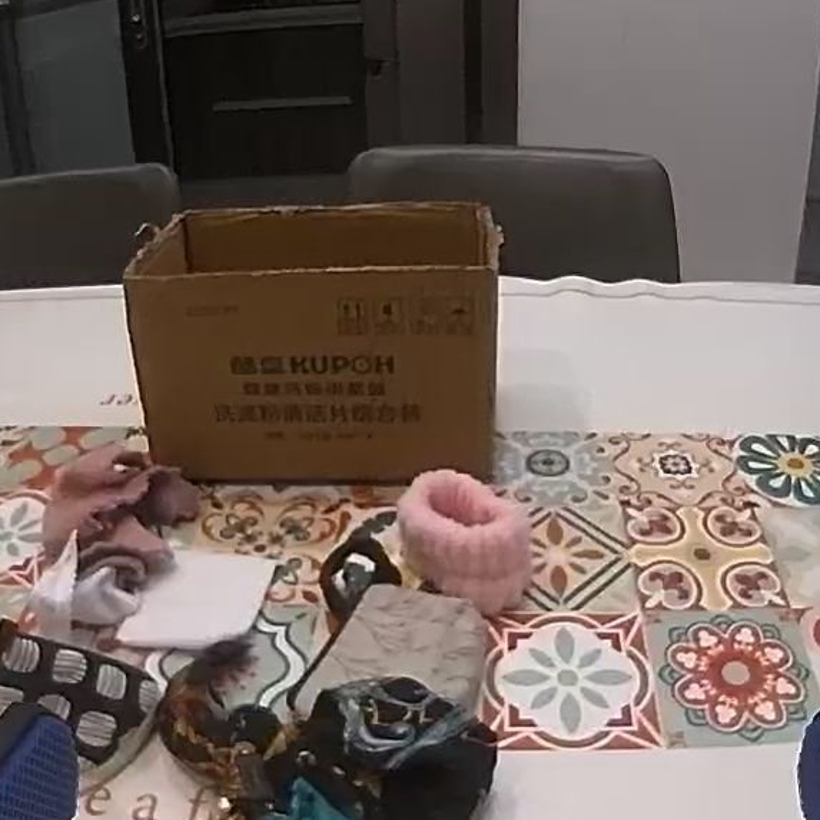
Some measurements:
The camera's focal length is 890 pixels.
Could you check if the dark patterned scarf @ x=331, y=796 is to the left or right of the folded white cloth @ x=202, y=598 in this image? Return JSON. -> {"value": "right"}
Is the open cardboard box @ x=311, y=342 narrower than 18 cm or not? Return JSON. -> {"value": false}
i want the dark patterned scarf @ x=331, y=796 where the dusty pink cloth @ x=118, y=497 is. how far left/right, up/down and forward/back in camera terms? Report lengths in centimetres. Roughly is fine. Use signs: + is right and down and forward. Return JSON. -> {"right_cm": -16, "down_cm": -12, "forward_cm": 18}
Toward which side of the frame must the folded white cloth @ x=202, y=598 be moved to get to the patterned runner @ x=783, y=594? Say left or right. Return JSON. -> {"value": "right"}
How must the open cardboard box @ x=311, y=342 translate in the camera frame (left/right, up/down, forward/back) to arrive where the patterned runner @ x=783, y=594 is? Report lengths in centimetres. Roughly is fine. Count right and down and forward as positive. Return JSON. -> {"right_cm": 28, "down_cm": 15, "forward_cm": -4}
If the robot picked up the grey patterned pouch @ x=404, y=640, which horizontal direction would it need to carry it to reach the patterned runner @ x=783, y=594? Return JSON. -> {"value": "right"}
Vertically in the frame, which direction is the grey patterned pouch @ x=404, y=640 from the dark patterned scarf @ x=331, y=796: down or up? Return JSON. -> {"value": "up"}
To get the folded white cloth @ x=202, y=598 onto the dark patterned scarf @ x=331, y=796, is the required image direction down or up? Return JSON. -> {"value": "down"}
